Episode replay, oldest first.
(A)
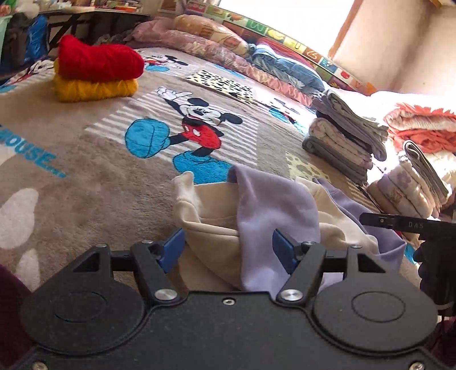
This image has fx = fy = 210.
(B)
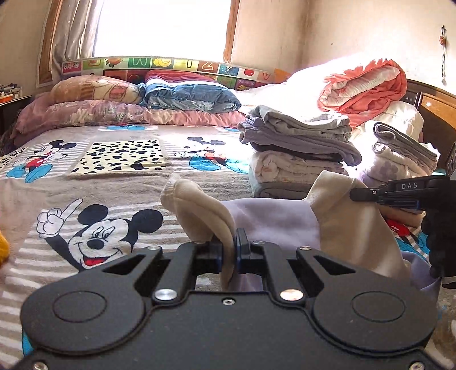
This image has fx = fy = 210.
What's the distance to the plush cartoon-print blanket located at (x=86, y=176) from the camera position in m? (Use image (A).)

about 0.220 m

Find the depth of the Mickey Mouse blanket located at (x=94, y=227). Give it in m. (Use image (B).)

about 0.286 m

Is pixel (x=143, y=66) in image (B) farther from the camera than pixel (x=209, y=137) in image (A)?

yes

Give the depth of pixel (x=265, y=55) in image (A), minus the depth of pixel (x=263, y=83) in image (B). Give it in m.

-0.493 m

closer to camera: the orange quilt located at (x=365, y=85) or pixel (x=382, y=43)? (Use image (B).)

the orange quilt located at (x=365, y=85)

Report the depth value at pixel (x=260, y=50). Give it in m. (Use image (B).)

about 1.510 m

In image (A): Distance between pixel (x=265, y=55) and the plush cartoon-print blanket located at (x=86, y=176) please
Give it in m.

about 1.265 m

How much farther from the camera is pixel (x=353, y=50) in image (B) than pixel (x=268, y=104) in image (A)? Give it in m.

0.383 m

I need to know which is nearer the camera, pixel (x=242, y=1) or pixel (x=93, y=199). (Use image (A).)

pixel (x=93, y=199)

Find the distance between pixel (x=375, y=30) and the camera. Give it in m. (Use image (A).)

about 1.164 m

